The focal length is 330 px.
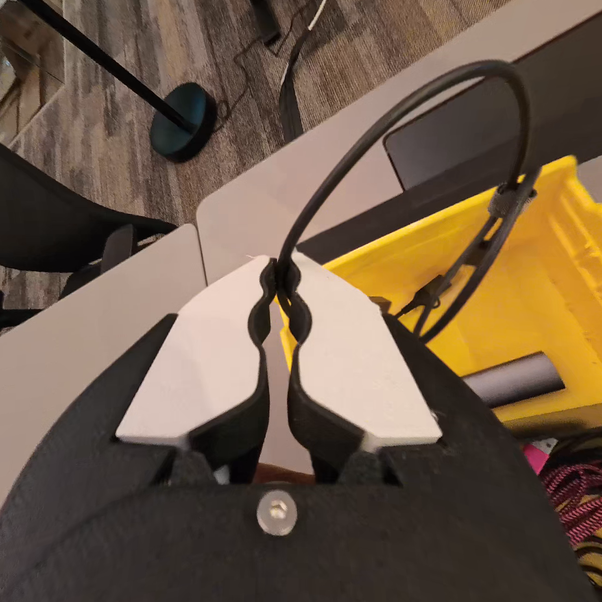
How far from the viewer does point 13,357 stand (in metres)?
0.663

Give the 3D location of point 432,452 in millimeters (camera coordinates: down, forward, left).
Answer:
(28, 64, -24)

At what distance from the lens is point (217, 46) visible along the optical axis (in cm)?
154.4

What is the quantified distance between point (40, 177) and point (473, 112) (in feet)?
2.511

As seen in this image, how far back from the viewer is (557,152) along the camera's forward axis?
0.286 meters

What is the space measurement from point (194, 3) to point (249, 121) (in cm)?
97.9

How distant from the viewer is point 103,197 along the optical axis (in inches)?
70.98

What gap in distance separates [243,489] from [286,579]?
1.3cm

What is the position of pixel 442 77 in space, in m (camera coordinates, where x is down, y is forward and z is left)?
(-0.061, 0.089, -0.038)

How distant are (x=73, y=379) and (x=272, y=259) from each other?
608 mm

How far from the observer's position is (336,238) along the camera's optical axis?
366mm

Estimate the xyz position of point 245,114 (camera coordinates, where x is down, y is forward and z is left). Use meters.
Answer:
(-0.843, 1.402, 0.259)

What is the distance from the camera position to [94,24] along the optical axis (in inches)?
86.36

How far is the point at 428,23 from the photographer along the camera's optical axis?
1.099 m

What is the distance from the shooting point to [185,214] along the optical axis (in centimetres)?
148.1

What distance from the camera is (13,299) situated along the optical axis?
6.864 feet

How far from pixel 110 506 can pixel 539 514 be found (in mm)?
67
